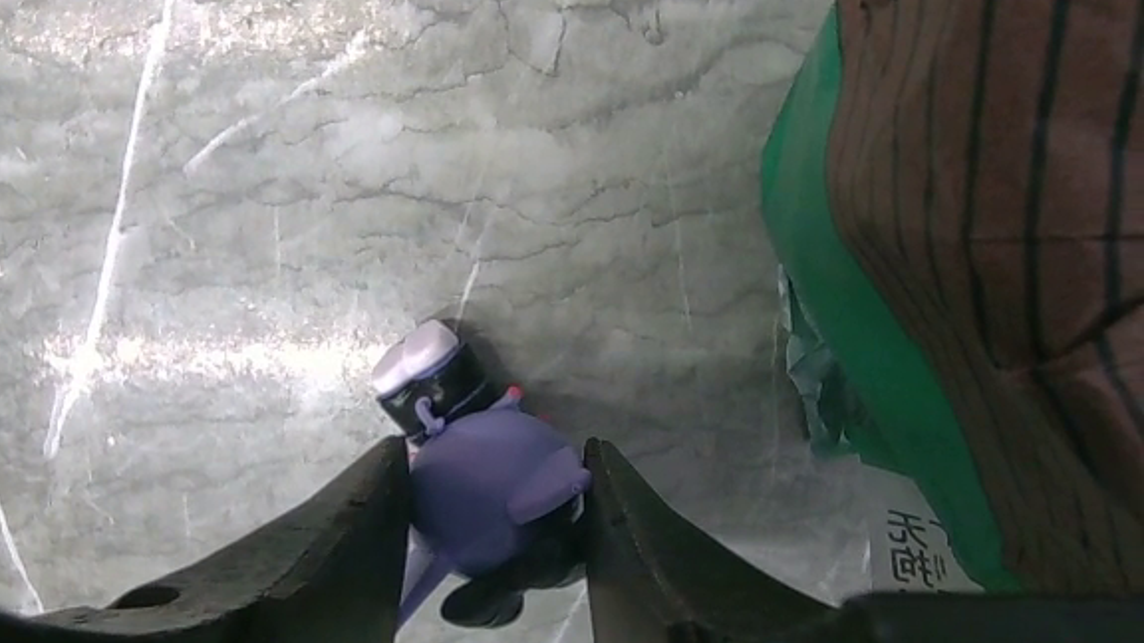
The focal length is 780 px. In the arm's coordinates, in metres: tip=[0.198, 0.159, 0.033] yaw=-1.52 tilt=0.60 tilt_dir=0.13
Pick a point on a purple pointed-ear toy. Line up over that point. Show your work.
Purple pointed-ear toy: at (493, 467)
Spot straight below the gripper: (495, 460)
Gap right in the image ~ 0.001 m
Gap up in the image ~ 0.004 m
Image right, in the arm's axes = (cos(yaw), sin(yaw)) = (cos(-1.52), sin(-1.52)) = (0.051, -0.999)
Image up, in the arm's axes = (-sin(yaw), cos(yaw)) = (0.999, 0.051)
Move = gap right * image right + gap up * image up = 0.001 * (0.051, -0.999) + 0.004 * (0.999, 0.051) = (0.004, -0.001) m
New position = tip + move = (0.198, 0.159) + (0.004, -0.001) = (0.202, 0.158) m
Distance to move = sqrt(0.004**2 + (-0.001)**2) = 0.004 m
Lined up before moving (within 0.02 m)? 0.004 < 0.02, so yes
